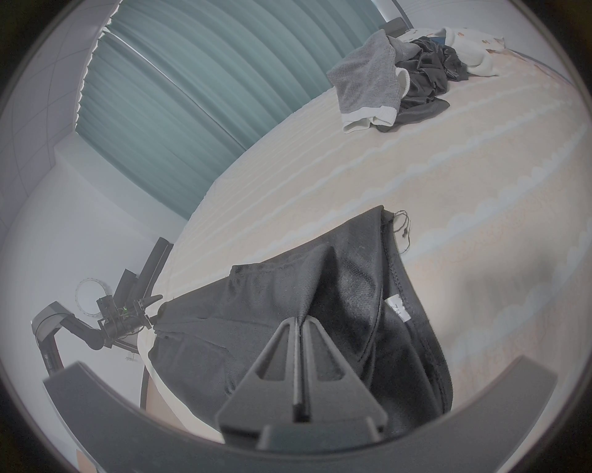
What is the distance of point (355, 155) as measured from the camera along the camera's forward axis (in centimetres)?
21.7

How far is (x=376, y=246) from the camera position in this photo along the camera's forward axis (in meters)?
0.112

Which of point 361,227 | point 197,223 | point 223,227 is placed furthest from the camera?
point 197,223

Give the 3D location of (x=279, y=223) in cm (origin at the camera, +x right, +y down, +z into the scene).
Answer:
(-2.5, -2.1, 24.4)

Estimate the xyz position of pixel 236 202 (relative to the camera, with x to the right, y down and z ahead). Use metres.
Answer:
(-0.188, -0.109, 0.479)

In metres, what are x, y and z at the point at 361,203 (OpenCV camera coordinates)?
(0.072, -0.036, 0.163)

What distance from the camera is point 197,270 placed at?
0.386 metres

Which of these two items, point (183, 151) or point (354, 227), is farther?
point (183, 151)

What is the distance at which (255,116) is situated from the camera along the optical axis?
1.145 metres

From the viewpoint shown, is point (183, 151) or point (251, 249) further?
point (183, 151)

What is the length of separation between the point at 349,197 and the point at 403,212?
0.068 m

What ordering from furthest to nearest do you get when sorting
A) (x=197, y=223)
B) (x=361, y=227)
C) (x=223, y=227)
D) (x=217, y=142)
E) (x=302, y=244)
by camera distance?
(x=217, y=142) > (x=197, y=223) > (x=223, y=227) > (x=302, y=244) > (x=361, y=227)

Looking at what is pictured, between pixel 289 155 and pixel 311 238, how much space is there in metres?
0.312

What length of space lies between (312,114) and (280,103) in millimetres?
779

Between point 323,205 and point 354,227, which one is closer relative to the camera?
point 354,227

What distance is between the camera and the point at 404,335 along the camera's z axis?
0.249ft

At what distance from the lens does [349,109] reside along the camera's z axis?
257 mm

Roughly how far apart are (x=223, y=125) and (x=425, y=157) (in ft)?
5.295

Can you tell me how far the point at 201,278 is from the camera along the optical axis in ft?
1.106

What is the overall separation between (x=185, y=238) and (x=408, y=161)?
3.211ft

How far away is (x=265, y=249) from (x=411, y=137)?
260 millimetres

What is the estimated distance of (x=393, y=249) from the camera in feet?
0.374

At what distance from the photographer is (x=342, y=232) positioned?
14.1cm
